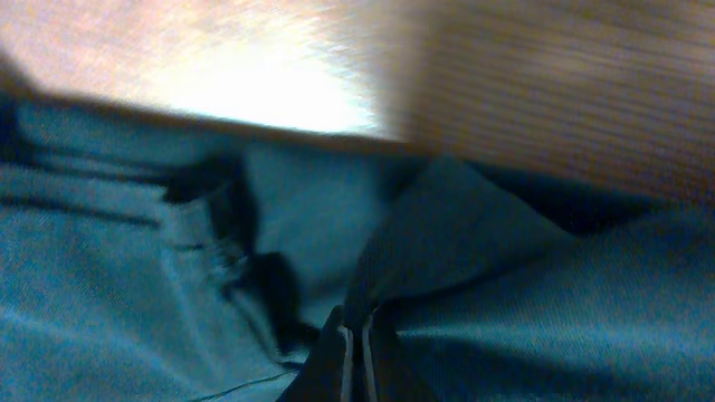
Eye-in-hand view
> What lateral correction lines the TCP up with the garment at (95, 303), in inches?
Left by 3.6 in
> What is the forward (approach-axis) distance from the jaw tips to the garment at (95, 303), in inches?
1.1 in
